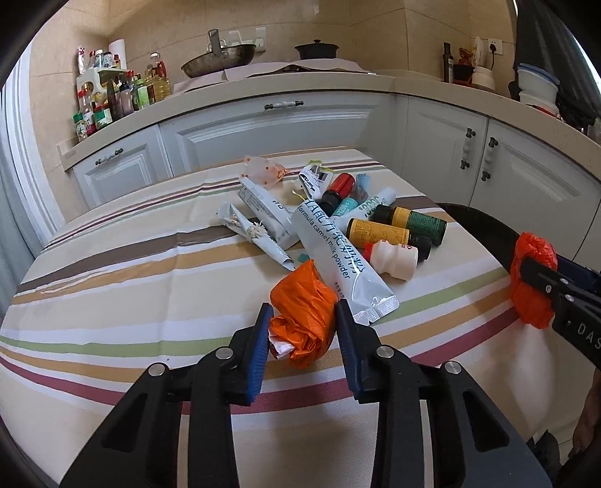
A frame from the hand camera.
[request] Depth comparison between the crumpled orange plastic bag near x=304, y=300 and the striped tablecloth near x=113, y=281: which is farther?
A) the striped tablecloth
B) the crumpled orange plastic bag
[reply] A) the striped tablecloth
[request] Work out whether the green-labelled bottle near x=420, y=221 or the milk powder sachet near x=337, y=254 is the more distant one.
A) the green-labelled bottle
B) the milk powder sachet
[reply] A) the green-labelled bottle
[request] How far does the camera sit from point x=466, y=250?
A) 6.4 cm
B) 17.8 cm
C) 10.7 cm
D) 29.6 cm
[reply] B) 17.8 cm
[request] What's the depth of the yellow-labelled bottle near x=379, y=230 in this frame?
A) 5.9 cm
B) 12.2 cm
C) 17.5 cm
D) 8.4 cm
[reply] C) 17.5 cm
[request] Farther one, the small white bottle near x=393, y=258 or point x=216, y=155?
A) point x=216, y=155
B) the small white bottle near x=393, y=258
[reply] A) point x=216, y=155
